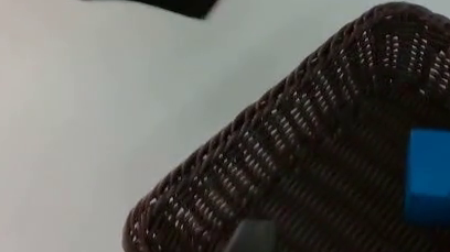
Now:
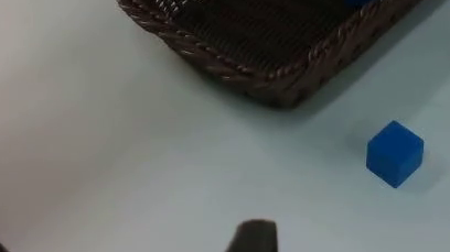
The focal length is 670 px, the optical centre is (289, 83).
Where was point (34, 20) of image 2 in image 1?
[34, 218]
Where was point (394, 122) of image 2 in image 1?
out of view
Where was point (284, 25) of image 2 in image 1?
[328, 251]
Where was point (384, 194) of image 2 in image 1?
out of view
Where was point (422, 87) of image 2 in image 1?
out of view
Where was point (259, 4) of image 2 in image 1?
[299, 213]
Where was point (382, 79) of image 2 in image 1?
out of view
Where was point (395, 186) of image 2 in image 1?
out of view
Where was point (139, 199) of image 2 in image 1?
out of view
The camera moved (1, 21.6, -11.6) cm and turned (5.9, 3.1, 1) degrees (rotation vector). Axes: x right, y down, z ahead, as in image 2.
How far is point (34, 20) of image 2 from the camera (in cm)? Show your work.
Same point in image 1: (34, 218)
Lens distortion: small
Without the rotation = (34, 218) rotated by (-5.9, -3.1, -1) degrees = (-13, 301)
Shift in y = 301 - 20 = 281 px
Pixels from centre = 301 - 83 = 218 px
Depth = (focal length * move down - pixels from centre * move ahead) / shift = (670 * 21.6 - 218 * (-11.6)) / 281 = (14472 - (-2528.8)) / 281 = 17000.8 / 281 = 60.5 cm
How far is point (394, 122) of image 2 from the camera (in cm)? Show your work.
Same point in image 1: out of view, so can't triangulate
Estimated depth ~ 48.1 cm
